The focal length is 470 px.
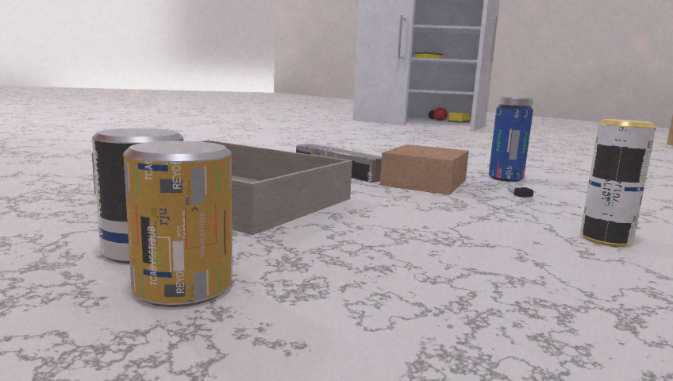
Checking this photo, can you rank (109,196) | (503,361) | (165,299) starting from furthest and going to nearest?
(109,196), (165,299), (503,361)

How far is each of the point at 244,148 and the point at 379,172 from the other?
227mm

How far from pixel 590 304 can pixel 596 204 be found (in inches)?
7.16

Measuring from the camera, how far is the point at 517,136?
82.0 centimetres

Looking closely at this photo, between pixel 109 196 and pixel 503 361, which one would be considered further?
pixel 109 196

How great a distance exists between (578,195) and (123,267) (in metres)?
0.674

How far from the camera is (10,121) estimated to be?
55.40 inches

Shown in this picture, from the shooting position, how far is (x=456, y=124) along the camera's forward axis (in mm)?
2025

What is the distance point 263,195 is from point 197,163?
188 millimetres

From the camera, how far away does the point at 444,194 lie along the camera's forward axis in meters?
0.722

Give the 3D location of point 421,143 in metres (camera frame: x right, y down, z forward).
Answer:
(0.241, -0.135, 1.344)

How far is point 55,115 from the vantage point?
5.436 feet

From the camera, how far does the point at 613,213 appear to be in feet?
1.649

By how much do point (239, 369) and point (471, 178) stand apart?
26.40 inches

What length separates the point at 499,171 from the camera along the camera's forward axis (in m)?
0.842

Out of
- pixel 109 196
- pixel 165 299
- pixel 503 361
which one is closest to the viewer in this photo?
pixel 503 361

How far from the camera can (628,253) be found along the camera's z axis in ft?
1.615

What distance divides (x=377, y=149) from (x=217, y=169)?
872 millimetres

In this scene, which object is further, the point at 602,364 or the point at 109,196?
the point at 109,196

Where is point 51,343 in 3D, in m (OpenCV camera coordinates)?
(-0.172, 0.092, 0.284)

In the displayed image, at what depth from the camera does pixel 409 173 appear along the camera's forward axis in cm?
74.0

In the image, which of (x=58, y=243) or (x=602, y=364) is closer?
(x=602, y=364)

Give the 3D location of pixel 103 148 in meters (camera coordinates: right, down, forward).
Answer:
(-0.190, -0.035, 0.384)
